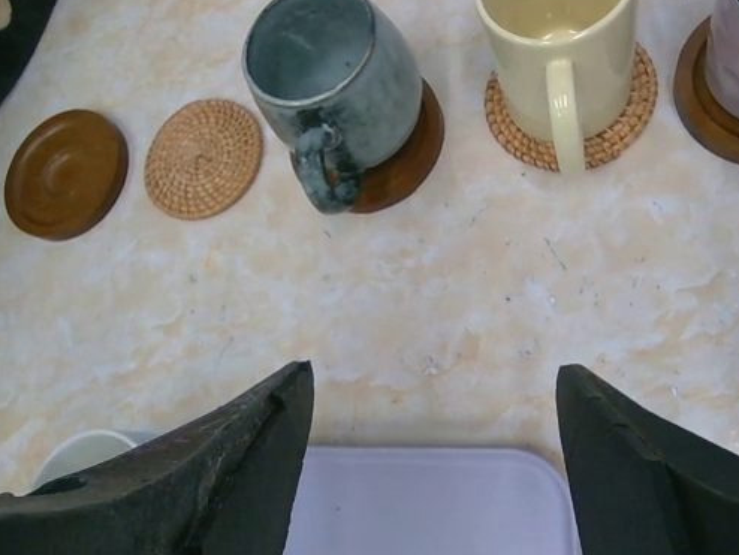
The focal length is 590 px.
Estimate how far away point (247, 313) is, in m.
0.396
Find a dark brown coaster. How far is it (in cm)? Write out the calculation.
Pixel: (69, 166)
Edge pixels: (28, 232), (105, 118)
Size in pixels = √((105 − 28)² + (232 − 118)²) = 138 px
Real size ≈ 10.6 cm
Depth = focal length × real size ÷ size in pixels = 590 × 10.6 ÷ 138 = 45.3 cm
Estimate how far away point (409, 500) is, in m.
0.336
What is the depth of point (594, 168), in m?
0.360
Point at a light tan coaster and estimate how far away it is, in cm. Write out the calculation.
Pixel: (202, 162)
Edge pixels: (175, 216), (232, 102)
Size in pixels = √((232 − 175)² + (216 − 102)²) = 127 px
Real size ≈ 9.5 cm
Depth = focal length × real size ÷ size in pixels = 590 × 9.5 ÷ 127 = 44.1 cm
